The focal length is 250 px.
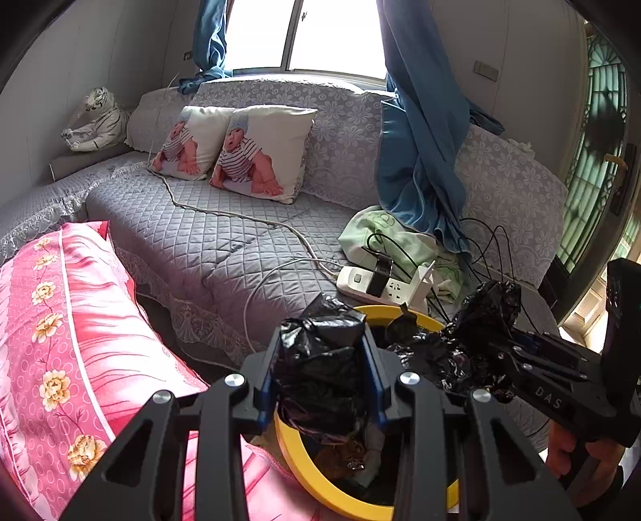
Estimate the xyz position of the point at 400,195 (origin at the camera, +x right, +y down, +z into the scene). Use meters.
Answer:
(0.243, -0.234, 0.696)

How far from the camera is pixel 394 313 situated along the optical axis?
320 millimetres

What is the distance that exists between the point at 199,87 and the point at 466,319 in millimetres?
1644

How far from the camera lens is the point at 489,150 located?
660 mm

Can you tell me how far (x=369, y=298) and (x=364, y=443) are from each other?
26.4 centimetres

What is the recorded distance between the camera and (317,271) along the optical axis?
1.726ft

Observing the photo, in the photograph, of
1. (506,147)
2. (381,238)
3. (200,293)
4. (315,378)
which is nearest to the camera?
(315,378)

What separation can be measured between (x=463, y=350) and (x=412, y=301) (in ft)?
1.00

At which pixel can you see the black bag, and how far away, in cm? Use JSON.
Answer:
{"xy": [321, 361], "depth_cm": 9.1}

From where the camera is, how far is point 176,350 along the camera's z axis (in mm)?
575

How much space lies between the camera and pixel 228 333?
518mm

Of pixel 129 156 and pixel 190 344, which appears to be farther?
pixel 129 156

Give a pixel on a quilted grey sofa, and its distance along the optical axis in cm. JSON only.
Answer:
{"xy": [224, 241], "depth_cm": 56.2}

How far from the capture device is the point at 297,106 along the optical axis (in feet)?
2.82

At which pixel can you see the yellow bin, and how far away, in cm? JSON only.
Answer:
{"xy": [317, 477], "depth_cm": 15.1}

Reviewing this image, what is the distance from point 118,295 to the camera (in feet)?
0.86

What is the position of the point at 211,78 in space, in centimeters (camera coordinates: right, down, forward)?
(-65.9, -116.9, 103.0)

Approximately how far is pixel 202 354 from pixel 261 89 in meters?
1.12

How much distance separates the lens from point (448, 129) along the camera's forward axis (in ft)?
1.99

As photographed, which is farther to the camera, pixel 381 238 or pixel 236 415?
pixel 381 238
